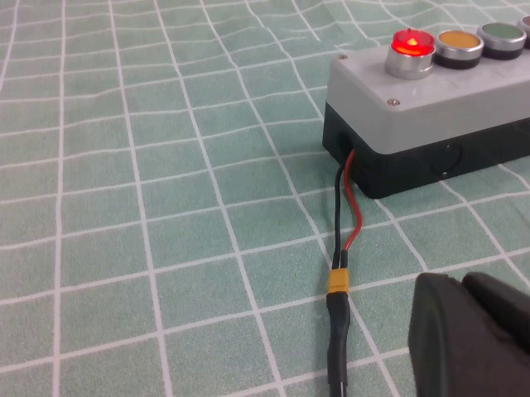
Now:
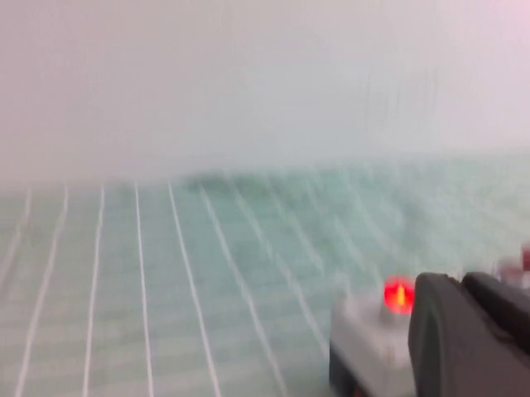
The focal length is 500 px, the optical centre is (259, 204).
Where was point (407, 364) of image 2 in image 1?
[412, 113]
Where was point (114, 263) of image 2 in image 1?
[81, 25]
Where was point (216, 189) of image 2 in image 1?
out of view
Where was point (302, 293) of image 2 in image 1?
[295, 58]
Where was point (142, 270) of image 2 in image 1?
[113, 32]
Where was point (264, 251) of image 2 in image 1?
[253, 14]
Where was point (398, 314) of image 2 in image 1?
[407, 61]
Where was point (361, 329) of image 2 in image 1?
[363, 79]
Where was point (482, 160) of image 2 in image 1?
out of view
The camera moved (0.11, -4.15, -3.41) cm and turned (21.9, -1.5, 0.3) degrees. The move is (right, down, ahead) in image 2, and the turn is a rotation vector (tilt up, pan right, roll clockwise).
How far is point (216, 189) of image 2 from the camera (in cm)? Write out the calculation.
Match in image 1: out of view, so can't triangulate
Depth ≈ 74.6 cm
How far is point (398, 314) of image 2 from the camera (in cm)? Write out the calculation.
Match in image 1: (407, 61)
Lens distortion: small
With the camera's turn undone = (407, 61) rotated by (-21.9, 1.5, -0.3) degrees = (416, 255)
Shift in y = 255 − 314 = -59 px
Pixels from centre = 255 − 204 = 51 px
Depth = (focal length × move down − pixels from centre × move ahead) / shift = (500 × (-4.15) − 51 × (-3.41)) / (-59) = (-2075 − (-173.91)) / (-59) = -1901.09 / (-59) = 32.2 cm
